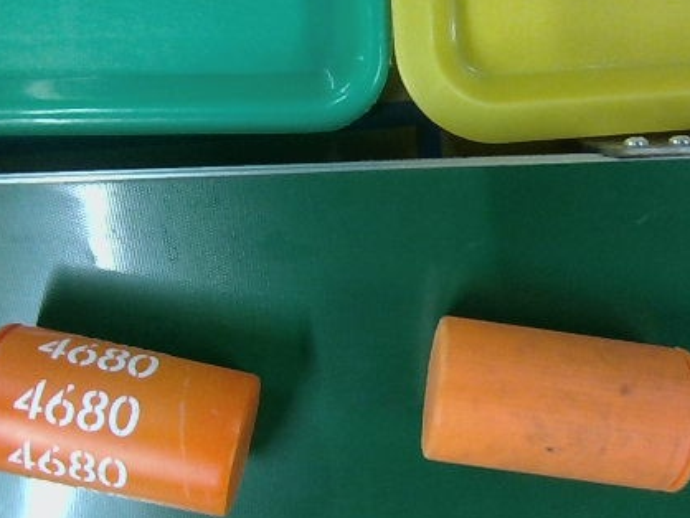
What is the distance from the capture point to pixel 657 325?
0.252 m

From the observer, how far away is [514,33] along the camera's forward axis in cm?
29.6

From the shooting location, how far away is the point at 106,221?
254 mm

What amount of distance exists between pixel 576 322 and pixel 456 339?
1.82 inches

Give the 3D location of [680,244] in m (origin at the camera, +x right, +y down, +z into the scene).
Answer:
(0.110, -0.005, 0.245)

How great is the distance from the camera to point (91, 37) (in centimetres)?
30.5

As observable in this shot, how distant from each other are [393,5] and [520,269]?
10.3cm

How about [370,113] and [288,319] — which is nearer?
[288,319]

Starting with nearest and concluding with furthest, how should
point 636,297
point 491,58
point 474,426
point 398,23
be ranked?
point 474,426 < point 636,297 < point 398,23 < point 491,58

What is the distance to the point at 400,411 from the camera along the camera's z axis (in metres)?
0.263

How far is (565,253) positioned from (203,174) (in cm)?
12.0

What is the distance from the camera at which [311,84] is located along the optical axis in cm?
29.4

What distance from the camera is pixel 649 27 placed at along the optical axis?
11.51 inches

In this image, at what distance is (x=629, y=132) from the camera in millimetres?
276

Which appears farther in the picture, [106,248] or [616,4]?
[616,4]

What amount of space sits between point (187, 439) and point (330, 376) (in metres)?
0.053

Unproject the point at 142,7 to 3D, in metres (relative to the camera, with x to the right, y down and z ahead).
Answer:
(-0.076, -0.095, 0.302)

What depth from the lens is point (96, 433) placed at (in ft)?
0.771

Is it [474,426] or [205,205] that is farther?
[205,205]

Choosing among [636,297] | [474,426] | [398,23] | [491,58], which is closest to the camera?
[474,426]

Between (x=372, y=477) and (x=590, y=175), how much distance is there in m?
0.128

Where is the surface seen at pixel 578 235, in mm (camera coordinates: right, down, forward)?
(76, -8, 246)

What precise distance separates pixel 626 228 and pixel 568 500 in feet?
0.330
